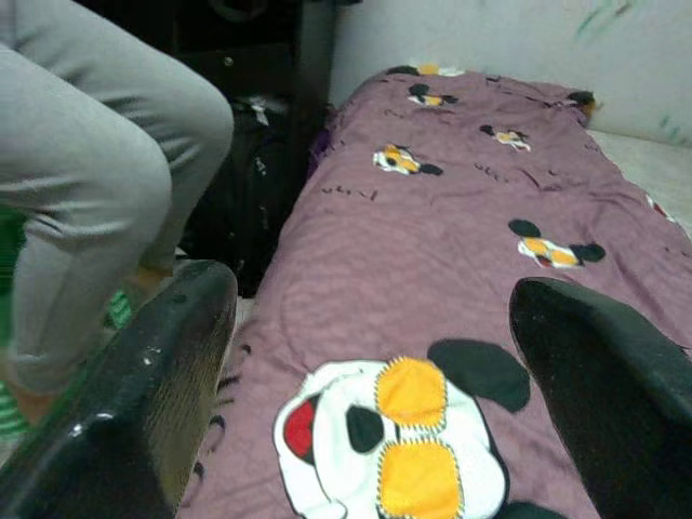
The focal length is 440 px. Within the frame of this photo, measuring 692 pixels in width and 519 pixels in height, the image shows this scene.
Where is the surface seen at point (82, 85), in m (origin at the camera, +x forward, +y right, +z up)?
(0.621, -0.373, 0.242)

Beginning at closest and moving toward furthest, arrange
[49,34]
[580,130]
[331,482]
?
[331,482]
[49,34]
[580,130]

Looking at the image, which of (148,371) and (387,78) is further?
(387,78)

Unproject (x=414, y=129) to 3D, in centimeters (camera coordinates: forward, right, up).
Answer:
(99.3, 15.0, 29.0)

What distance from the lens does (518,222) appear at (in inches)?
28.39

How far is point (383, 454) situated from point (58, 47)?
2.189 feet

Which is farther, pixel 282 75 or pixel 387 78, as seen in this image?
pixel 387 78

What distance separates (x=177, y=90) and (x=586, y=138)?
0.983 meters

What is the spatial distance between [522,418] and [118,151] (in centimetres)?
50.5

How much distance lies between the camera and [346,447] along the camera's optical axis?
0.354 m

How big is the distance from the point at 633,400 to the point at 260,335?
427 millimetres

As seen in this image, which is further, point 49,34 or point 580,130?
point 580,130

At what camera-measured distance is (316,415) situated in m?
0.379

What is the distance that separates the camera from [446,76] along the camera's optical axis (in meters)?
1.235

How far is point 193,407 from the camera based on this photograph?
0.075 m

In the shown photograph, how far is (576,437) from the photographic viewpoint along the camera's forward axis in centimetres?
7.7

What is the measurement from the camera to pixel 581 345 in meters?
0.076

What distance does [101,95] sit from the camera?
627mm

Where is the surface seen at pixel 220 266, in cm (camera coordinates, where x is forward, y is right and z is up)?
(9.6, -2.8, -0.2)

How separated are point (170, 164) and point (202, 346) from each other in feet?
2.286

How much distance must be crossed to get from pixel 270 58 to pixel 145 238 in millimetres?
630

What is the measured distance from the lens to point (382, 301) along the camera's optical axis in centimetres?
52.0

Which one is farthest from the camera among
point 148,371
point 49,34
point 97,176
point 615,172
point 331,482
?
point 615,172
